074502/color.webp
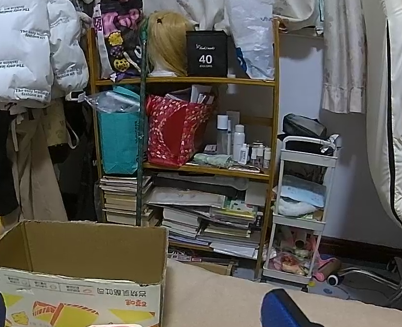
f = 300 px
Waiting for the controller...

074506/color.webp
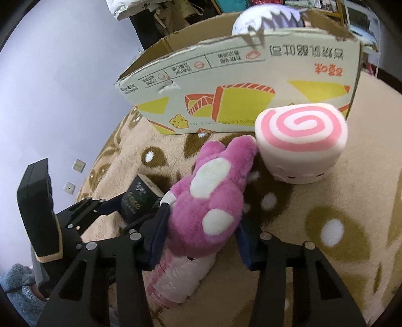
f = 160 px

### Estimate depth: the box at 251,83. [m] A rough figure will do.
0.11 metres.

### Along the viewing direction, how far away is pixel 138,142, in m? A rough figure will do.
0.26 metres.

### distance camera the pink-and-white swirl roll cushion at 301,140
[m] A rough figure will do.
0.09 metres.

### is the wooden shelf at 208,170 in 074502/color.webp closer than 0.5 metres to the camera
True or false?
False.

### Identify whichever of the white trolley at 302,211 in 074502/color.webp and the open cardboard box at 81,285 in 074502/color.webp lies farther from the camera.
The white trolley.

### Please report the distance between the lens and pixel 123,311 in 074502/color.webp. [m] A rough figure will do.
0.32 metres.

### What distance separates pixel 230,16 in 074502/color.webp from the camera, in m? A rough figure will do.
0.99 metres.

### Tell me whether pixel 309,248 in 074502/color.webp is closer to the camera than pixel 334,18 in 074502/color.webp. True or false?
False.

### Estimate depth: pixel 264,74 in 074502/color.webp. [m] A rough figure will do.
0.99 metres.

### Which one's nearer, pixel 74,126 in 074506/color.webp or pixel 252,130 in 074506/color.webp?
Pixel 252,130 in 074506/color.webp.

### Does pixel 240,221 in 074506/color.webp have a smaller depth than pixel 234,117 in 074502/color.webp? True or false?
True.

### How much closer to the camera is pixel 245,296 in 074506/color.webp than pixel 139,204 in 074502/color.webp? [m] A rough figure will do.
0.98 metres.

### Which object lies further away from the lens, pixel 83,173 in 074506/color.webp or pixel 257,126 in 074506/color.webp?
Pixel 83,173 in 074506/color.webp.

